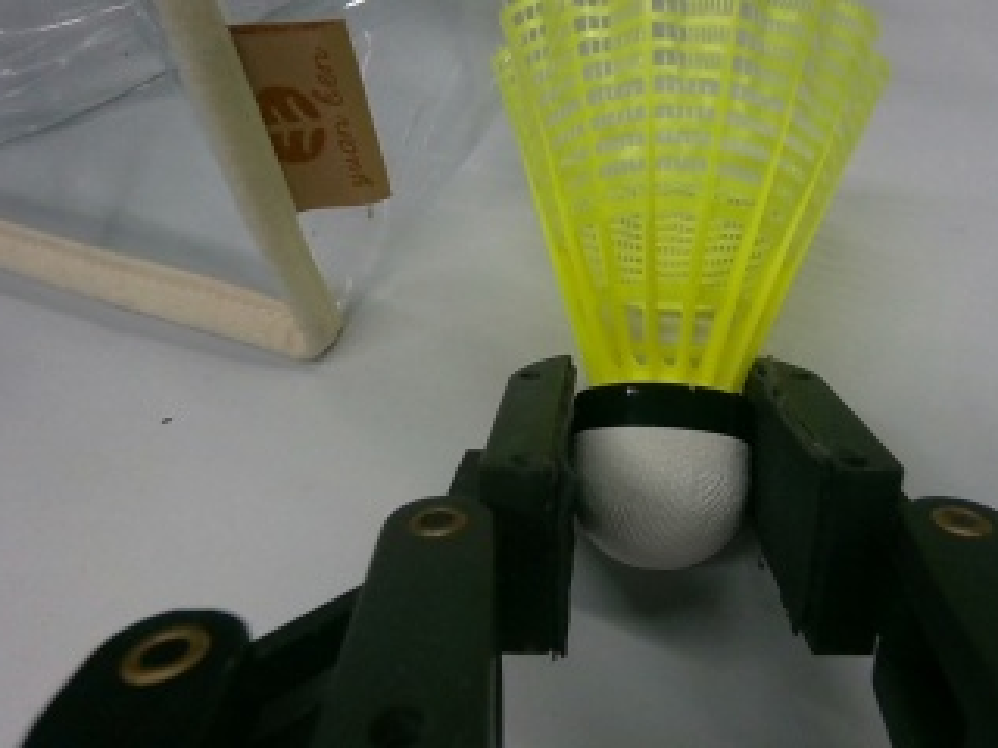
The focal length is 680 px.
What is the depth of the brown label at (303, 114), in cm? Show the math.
Actual size ≈ 1.7 cm
Edges: (266, 125), (365, 97)
Size in pixels = sqrt((365 - 266)^2 + (125 - 97)^2) = 103 px
Depth = focal length * actual size / size in pixels = 680 * 1.7 / 103 = 11.2 cm
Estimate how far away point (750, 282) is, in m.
0.082
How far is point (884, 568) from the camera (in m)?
0.068
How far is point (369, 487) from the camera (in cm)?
11.9
